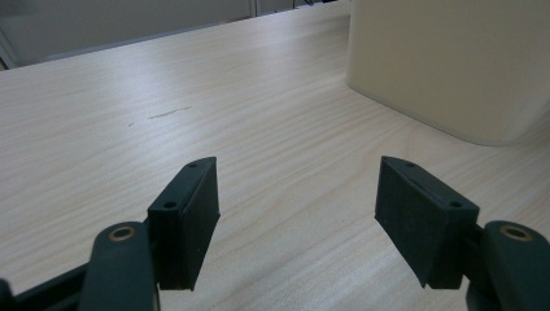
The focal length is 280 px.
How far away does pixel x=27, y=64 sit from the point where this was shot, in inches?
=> approximately 46.3 inches
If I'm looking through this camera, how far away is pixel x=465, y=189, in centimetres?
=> approximately 15.8 centimetres
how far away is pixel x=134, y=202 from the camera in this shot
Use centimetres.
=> approximately 15.8 centimetres
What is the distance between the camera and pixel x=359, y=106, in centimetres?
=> approximately 22.7 centimetres
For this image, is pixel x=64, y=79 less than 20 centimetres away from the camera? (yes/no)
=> no
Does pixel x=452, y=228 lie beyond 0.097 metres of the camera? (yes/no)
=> no
